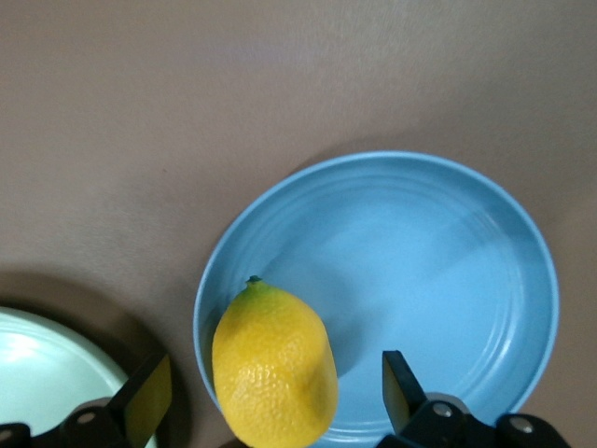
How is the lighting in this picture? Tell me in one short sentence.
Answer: The lighting is somewhat dim, with soft shadows around the plates.
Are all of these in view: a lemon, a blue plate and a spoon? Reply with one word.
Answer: No
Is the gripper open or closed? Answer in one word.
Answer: Open
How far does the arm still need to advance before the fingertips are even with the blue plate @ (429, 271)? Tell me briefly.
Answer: Still 4.0 cm.
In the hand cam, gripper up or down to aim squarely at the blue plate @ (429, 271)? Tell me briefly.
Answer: Up in the wrist-cam view.
